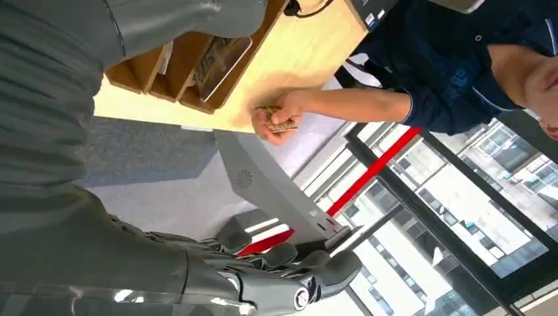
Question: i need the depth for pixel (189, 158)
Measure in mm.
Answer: 1987

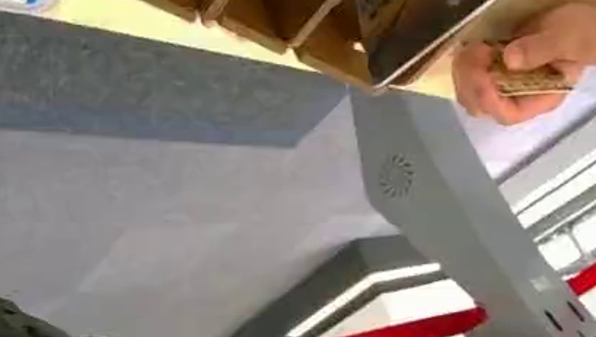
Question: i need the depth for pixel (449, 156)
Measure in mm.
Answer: 1379

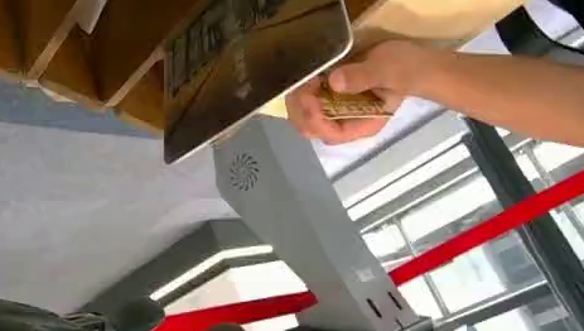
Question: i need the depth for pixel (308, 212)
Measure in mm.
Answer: 1298

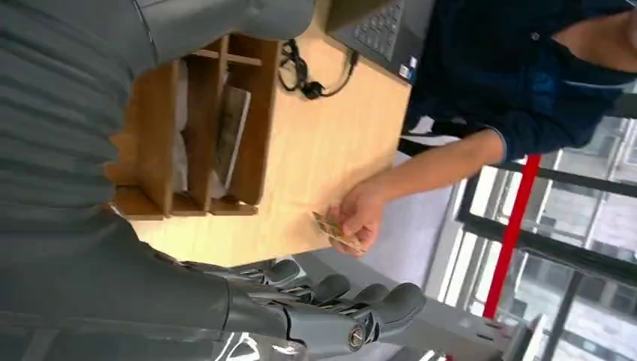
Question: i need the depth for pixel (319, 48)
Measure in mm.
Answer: 392

